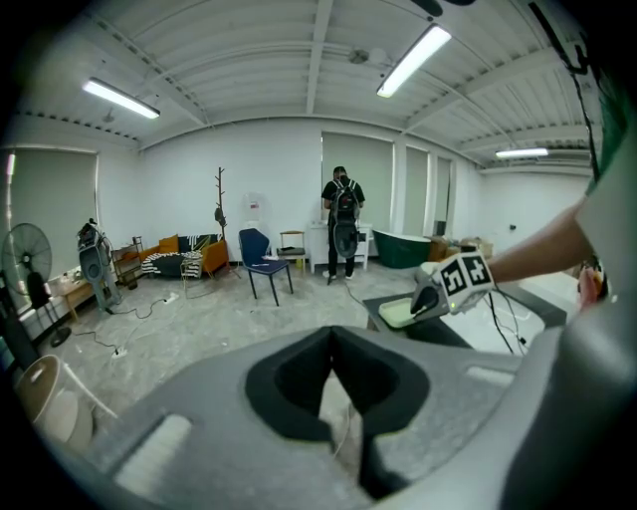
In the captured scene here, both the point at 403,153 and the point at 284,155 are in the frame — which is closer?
the point at 284,155

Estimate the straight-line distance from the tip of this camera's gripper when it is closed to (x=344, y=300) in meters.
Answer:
1.695

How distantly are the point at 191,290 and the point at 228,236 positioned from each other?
1151 millimetres

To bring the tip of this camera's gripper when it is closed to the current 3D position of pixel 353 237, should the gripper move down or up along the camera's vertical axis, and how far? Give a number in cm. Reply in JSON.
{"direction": "up", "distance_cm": 24.8}

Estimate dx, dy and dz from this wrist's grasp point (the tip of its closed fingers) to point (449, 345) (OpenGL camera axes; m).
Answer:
(0.265, -0.154, -0.138)

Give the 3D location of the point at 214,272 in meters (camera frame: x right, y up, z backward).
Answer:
(-1.928, -0.340, -2.222)

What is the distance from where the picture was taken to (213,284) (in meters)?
1.867

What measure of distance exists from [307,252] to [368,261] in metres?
1.265

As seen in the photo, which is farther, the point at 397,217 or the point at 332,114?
the point at 397,217

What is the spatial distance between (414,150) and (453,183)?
1424 millimetres

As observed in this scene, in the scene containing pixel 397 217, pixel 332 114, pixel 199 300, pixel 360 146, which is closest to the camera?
pixel 199 300

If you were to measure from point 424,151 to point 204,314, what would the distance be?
4.832m

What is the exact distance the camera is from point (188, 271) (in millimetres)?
1807

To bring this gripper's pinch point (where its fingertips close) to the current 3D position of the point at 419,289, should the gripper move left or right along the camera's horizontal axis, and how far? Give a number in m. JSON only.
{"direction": "right", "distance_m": 0.202}

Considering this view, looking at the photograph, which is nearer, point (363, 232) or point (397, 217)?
point (363, 232)

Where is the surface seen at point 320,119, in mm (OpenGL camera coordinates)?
(-107, 2407, -2181)

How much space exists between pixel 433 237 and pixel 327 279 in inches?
94.02

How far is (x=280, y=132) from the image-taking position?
214.1cm

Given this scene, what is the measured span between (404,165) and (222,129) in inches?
140.22

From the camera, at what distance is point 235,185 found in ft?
7.363

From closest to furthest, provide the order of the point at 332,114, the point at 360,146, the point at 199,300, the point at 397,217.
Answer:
the point at 199,300
the point at 332,114
the point at 360,146
the point at 397,217

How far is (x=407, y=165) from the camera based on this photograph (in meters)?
2.742

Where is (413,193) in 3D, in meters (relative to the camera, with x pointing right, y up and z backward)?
(1.910, 1.302, -2.935)

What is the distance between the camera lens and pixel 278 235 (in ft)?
8.547

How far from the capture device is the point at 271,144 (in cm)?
217.3

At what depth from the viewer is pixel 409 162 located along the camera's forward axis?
8.947 ft

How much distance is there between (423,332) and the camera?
0.983ft
